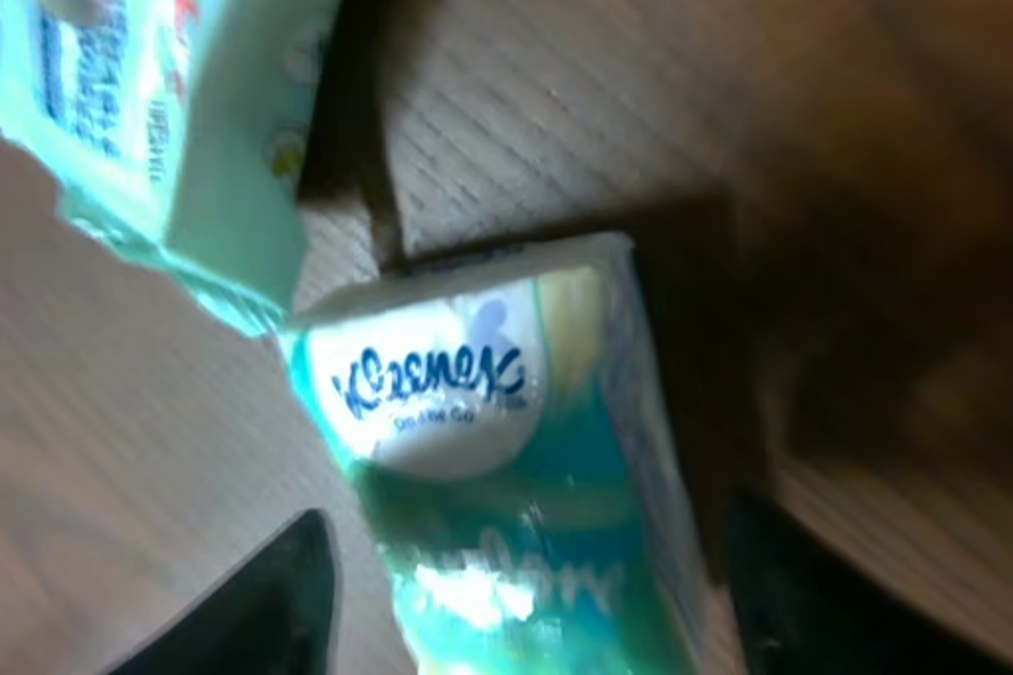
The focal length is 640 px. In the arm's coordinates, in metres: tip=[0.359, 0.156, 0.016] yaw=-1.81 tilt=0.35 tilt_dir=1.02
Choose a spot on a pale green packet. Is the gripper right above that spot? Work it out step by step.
Pale green packet: at (153, 101)
Going straight down, the gripper lands at: (505, 551)
Offset right in the image ≈ -0.049 m
Offset up in the image ≈ 0.063 m
Image right, in the arm's axes = (cos(yaw), sin(yaw)) = (cos(-1.81), sin(-1.81)) = (-0.237, -0.972)
Image up, in the arm's axes = (-sin(yaw), cos(yaw)) = (0.972, -0.237)
Move = offset right × image right + offset up × image up = -0.049 × (-0.237, -0.972) + 0.063 × (0.972, -0.237) = (0.073, 0.033) m
Goal = tip + move = (0.359, 0.156) + (0.073, 0.033) = (0.432, 0.189) m
Length of the move = √(0.073² + 0.033²) = 0.080 m
Lined up (within 0.02 m)? 0.080 ≥ 0.02, so no
